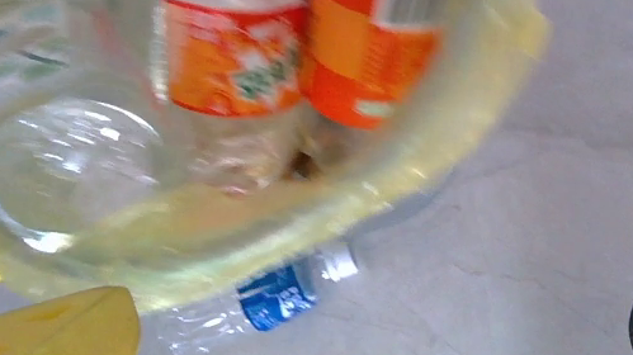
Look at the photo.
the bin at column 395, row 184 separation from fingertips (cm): 5.5
